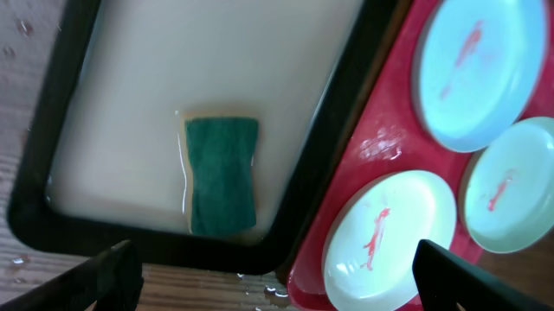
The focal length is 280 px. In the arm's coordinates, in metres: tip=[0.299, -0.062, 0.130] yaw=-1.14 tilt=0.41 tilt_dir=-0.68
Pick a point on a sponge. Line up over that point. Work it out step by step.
Sponge: pixel (222, 175)
Where the gripper would land: (211, 155)
Error right in the image ≈ 0.006 m
Error up in the image ≈ -0.017 m
Image right, in the arm's axes = (cos(yaw), sin(yaw)) = (cos(-1.14), sin(-1.14)) = (0.418, -0.909)
Image up, in the arm's axes = (-sin(yaw), cos(yaw)) = (0.909, 0.418)
Move = error right × image right + error up × image up = 0.006 × (0.418, -0.909) + (-0.017) × (0.909, 0.418) = (-0.013, -0.013) m
Goal = tip + move = (0.299, -0.062) + (-0.013, -0.013) = (0.286, -0.075) m
Length of the move = √((-0.013)² + (-0.013)²) = 0.018 m
Lined up to begin with (within 0.02 m)? 0.018 < 0.02, so yes
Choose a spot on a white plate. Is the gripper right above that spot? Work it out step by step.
White plate: pixel (390, 242)
Where the gripper would land: (211, 155)
Error right in the image ≈ 0.204 m
Error up in the image ≈ -0.128 m
Image right, in the arm's axes = (cos(yaw), sin(yaw)) = (cos(-1.14), sin(-1.14)) = (0.418, -0.909)
Image up, in the arm's axes = (-sin(yaw), cos(yaw)) = (0.909, 0.418)
Move = error right × image right + error up × image up = 0.204 × (0.418, -0.909) + (-0.128) × (0.909, 0.418) = (-0.031, -0.239) m
Goal = tip + move = (0.299, -0.062) + (-0.031, -0.239) = (0.268, -0.301) m
Length of the move = √((-0.031)² + (-0.239)²) = 0.241 m
Lined up (within 0.02 m)? 0.241 ≥ 0.02, so no
